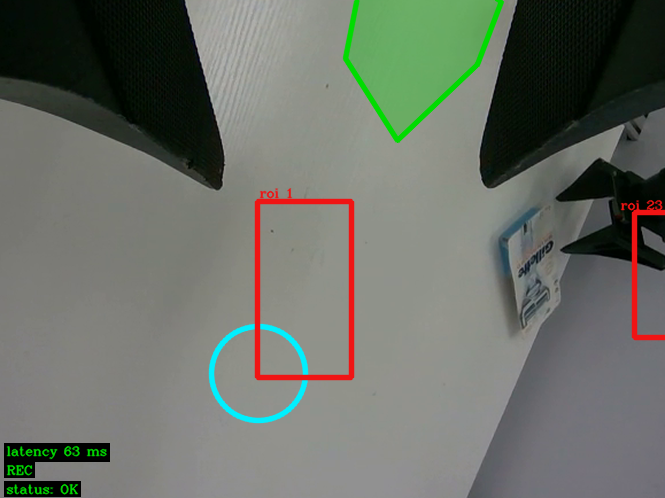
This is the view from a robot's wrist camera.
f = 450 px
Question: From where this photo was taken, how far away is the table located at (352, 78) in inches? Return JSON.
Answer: {"answer_in": 15.9}

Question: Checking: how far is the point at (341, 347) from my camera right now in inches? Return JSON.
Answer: {"answer_in": 19.5}

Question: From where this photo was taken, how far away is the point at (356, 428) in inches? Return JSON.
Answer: {"answer_in": 21.5}

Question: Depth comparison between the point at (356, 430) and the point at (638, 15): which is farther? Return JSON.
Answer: {"answer": "point at (356, 430)"}

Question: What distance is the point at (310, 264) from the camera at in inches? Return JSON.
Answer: {"answer_in": 17.3}

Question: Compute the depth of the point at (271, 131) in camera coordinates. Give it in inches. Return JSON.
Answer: {"answer_in": 14.8}

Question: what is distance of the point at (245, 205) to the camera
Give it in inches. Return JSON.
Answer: {"answer_in": 15.1}

